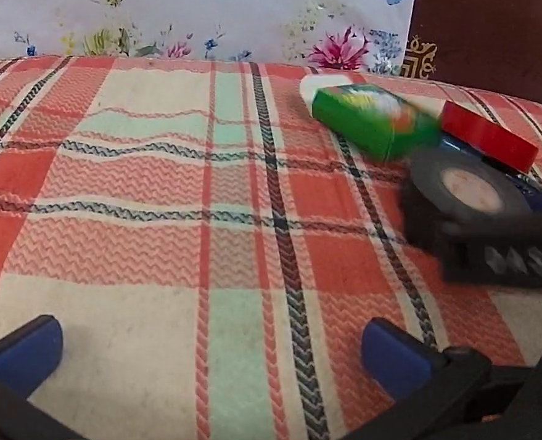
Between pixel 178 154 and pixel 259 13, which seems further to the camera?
pixel 259 13

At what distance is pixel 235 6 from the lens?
334 millimetres

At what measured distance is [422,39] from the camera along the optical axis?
37.0 centimetres

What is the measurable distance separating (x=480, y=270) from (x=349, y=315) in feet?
0.165

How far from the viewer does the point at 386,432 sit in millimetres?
68

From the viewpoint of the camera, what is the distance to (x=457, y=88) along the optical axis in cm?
37.0

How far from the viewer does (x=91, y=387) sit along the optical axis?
0.117 metres

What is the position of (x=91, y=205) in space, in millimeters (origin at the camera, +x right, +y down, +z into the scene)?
(-72, -6, 176)

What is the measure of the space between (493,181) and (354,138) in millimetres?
79

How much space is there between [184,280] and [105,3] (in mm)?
266

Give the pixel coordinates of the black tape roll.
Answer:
(465, 187)

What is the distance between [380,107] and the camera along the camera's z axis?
249 millimetres

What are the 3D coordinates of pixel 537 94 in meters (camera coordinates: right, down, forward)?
(0.285, -0.128, 0.415)

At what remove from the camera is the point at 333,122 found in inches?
9.89

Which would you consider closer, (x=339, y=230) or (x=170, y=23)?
(x=339, y=230)

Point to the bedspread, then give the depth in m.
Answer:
[101,218], 0.172 m

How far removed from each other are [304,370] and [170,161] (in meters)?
0.119

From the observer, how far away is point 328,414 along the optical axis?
4.86 inches

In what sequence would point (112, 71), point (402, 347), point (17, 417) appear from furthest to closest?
point (112, 71), point (402, 347), point (17, 417)
